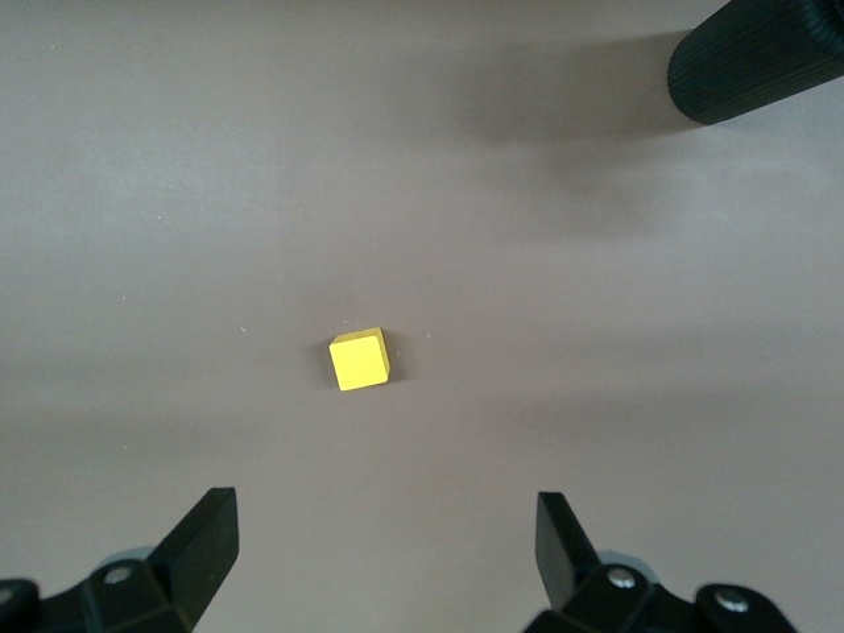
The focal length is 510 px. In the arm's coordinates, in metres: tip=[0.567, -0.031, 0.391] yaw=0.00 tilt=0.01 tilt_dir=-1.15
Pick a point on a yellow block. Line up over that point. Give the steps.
Yellow block: pixel (359, 352)
Spot straight below the gripper: (410, 328)
Error right in the image: about -0.049 m
Error up in the image: about -0.016 m
Image right, in the arm's axes = (cos(yaw), sin(yaw)) = (cos(0.00), sin(0.00)) = (1.000, 0.000)
Image up, in the arm's axes = (-sin(yaw), cos(yaw)) = (0.000, 1.000)
Move = error right * image right + error up * image up = -0.049 * (1.000, 0.000) + (-0.016) * (0.000, 1.000) = (-0.049, -0.016) m
New position = tip + move = (0.567, -0.031) + (-0.049, -0.016) = (0.518, -0.047) m
Length of the move = sqrt((-0.049)^2 + (-0.016)^2) = 0.052 m
Already lined up (within 0.02 m)? 0.052 >= 0.02, so no
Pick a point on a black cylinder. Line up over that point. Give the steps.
Black cylinder: pixel (760, 52)
Spot straight below the gripper: (410, 328)
Error right in the image: about 0.268 m
Error up in the image: about 0.226 m
Image right, in the arm's axes = (cos(yaw), sin(yaw)) = (cos(0.00), sin(0.00)) = (1.000, 0.000)
Image up, in the arm's axes = (-sin(yaw), cos(yaw)) = (0.000, 1.000)
Move = error right * image right + error up * image up = 0.268 * (1.000, 0.000) + 0.226 * (0.000, 1.000) = (0.268, 0.226) m
New position = tip + move = (0.567, -0.031) + (0.268, 0.226) = (0.835, 0.195) m
Length of the move = sqrt(0.268^2 + 0.226^2) = 0.351 m
Already lined up (within 0.02 m)? 0.351 >= 0.02, so no
